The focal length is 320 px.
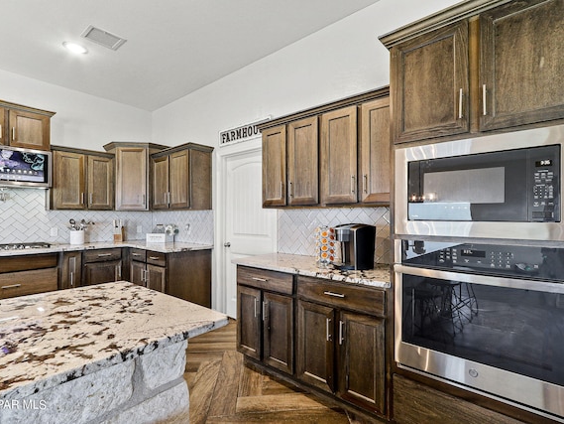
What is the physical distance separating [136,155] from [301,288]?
3419 millimetres

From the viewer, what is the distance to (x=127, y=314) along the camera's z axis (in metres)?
1.11

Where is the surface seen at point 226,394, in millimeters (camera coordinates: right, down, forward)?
(-411, 1363, 2376)

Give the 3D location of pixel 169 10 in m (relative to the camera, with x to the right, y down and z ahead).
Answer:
(-0.98, -1.75, 2.78)

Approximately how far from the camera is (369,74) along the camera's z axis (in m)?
2.66

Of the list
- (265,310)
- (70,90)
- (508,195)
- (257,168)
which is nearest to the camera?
(508,195)

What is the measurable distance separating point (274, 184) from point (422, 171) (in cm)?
148

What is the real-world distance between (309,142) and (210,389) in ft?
6.90

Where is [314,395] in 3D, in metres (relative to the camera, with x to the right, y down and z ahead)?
(0.24, 1.34, 2.30)

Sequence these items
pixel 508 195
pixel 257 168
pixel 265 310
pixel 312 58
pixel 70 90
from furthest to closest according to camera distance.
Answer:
pixel 70 90 > pixel 257 168 > pixel 312 58 > pixel 265 310 > pixel 508 195

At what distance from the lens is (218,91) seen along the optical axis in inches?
166

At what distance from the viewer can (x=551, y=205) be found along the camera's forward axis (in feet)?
4.37

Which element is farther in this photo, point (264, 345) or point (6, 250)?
point (6, 250)

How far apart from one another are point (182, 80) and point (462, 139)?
374 centimetres

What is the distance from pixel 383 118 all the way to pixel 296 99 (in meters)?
1.29

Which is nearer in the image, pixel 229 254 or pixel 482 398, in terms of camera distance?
pixel 482 398

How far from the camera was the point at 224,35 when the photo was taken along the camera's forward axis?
3160 mm

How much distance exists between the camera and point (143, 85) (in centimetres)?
438

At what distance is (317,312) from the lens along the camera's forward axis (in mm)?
2206

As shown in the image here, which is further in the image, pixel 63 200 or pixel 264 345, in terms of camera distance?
pixel 63 200

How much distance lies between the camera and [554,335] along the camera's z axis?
133 centimetres

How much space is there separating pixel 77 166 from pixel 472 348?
475cm

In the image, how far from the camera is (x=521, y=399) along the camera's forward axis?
1404mm
